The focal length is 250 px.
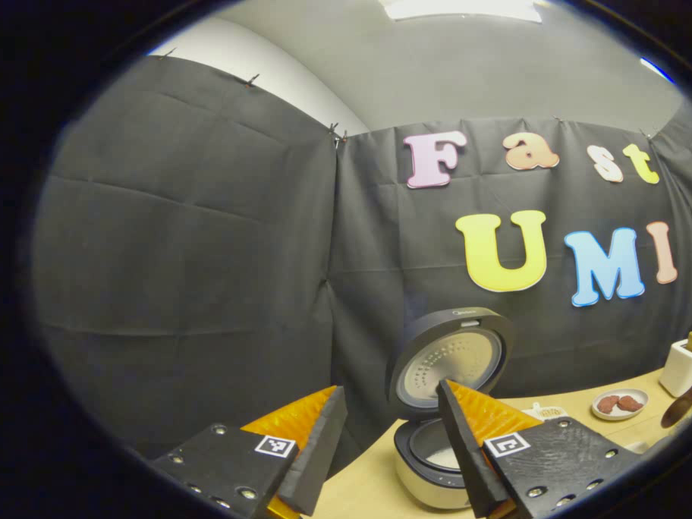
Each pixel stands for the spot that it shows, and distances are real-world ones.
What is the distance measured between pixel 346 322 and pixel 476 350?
664 mm

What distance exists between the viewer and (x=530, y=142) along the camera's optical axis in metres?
0.76

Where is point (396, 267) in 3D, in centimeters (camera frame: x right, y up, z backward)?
(19.5, -3.5, -92.2)

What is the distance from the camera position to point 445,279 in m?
0.82

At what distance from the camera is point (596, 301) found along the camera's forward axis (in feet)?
1.67

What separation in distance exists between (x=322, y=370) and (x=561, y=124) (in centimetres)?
180.6

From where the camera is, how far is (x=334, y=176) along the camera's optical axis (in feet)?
3.97

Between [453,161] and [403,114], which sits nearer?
[453,161]

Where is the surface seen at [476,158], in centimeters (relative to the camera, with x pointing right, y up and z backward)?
(55.8, 52.6, -88.0)

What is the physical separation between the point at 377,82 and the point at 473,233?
253.2 cm

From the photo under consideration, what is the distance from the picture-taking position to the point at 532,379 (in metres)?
0.58

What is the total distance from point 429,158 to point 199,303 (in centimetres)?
111.2

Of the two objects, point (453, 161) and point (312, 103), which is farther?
point (312, 103)

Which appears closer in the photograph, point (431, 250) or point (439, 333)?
point (439, 333)

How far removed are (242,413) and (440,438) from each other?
609 millimetres

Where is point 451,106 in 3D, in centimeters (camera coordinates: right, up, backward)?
(115.8, 214.1, -218.3)

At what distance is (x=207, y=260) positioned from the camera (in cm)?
64.7

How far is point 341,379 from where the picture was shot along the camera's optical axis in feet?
3.02

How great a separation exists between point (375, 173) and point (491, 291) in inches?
31.50

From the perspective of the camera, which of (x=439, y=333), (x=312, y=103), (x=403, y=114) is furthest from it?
(x=403, y=114)

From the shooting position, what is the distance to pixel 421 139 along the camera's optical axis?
103.1 centimetres

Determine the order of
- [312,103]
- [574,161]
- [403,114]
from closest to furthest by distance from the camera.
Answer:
[574,161] → [312,103] → [403,114]

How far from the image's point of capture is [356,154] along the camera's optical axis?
119.5cm
